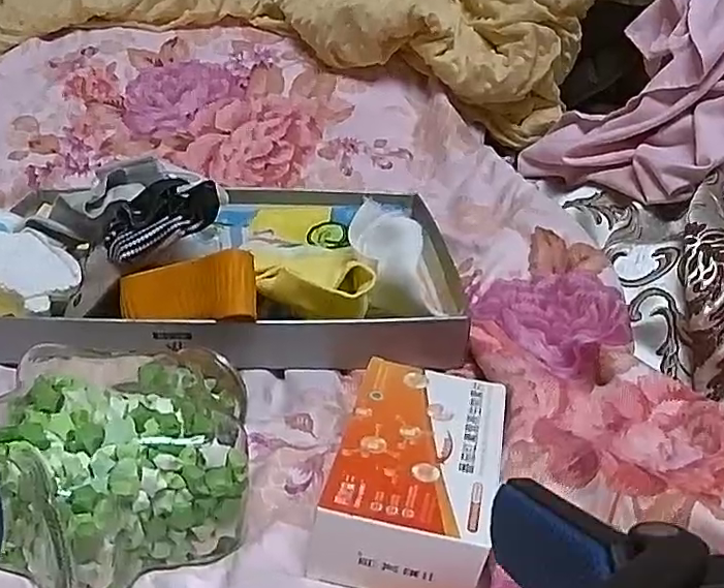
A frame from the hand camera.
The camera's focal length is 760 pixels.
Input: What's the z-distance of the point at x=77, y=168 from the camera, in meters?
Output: approx. 0.72m
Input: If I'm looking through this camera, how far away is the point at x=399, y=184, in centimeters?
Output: approx. 75cm
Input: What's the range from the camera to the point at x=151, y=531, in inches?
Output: approx. 12in
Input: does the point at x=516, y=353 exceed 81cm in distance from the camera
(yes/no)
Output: no
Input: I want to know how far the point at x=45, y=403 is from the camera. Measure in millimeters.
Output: approx. 354mm
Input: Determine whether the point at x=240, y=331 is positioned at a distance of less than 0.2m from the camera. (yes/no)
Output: no
